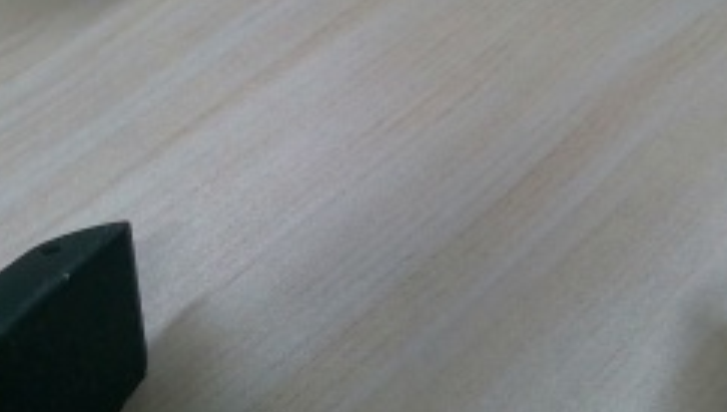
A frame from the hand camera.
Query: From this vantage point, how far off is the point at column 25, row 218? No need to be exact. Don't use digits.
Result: eleven centimetres
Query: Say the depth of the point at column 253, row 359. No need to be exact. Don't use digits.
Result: ten centimetres
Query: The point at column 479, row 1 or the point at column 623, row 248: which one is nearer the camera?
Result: the point at column 623, row 248
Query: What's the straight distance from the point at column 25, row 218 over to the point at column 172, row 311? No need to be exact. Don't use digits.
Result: three centimetres
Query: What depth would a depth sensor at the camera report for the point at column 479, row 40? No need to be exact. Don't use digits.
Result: twelve centimetres
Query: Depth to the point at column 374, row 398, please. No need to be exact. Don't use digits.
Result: ten centimetres
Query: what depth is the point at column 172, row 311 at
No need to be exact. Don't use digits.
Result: ten centimetres
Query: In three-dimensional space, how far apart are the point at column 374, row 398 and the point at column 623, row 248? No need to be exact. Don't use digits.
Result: five centimetres
